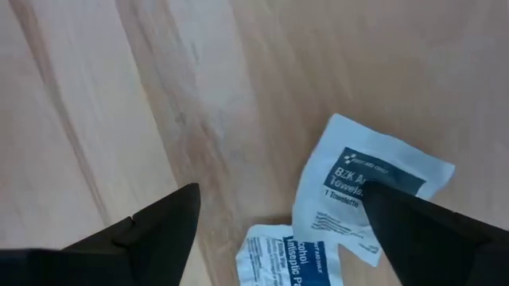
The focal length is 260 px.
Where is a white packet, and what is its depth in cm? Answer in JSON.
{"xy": [280, 261], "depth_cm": 11.3}
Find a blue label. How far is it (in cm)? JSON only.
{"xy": [306, 258], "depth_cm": 11.0}
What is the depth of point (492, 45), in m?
0.083
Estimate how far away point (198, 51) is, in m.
0.098
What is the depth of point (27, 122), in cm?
11.7
